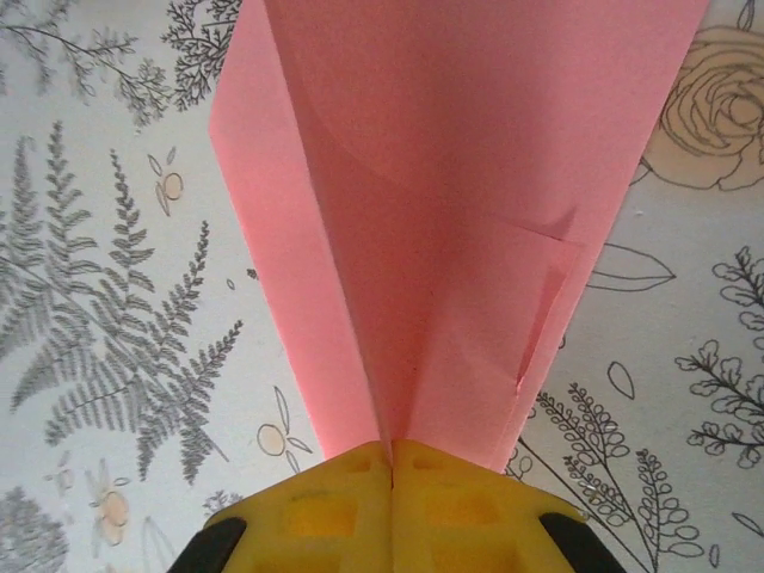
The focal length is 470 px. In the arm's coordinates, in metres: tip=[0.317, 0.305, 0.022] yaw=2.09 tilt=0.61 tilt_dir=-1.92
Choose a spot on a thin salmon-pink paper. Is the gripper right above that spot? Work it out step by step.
Thin salmon-pink paper: pixel (427, 158)
Spot straight below the gripper: (408, 449)
Gap right in the picture ≈ 0.006 m
Gap up in the picture ≈ 0.062 m
Picture right, in the arm's axes = (cos(yaw), sin(yaw)) = (cos(2.09), sin(2.09)) = (-0.496, 0.868)
Picture up, in the arm's axes = (-sin(yaw), cos(yaw)) = (-0.868, -0.496)
Move = gap right × picture right + gap up × picture up = 0.006 × (-0.496, 0.868) + 0.062 × (-0.868, -0.496) = (-0.057, -0.026) m
Goal = tip + move = (0.317, 0.305) + (-0.057, -0.026) = (0.260, 0.279) m
Distance to move = √((-0.057)² + (-0.026)²) = 0.063 m
Lined up (within 0.02 m)? 0.063 ≥ 0.02, so no
